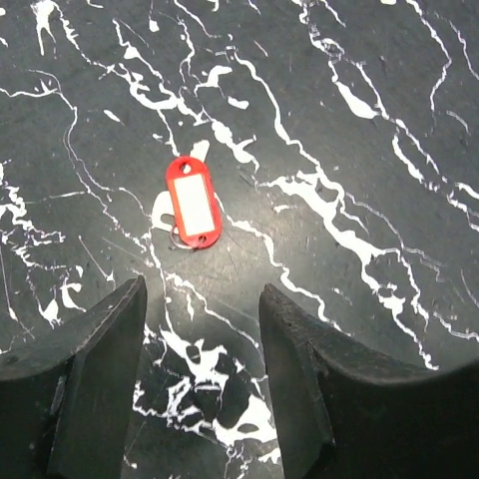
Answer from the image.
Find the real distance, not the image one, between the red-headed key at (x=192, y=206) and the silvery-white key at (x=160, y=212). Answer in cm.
1.7 cm.
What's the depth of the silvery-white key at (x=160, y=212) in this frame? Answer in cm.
20.2 cm.
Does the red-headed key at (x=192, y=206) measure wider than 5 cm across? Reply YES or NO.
NO.
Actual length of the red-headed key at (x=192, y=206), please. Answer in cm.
4.9 cm.
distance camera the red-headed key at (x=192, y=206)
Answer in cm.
19.8 cm.
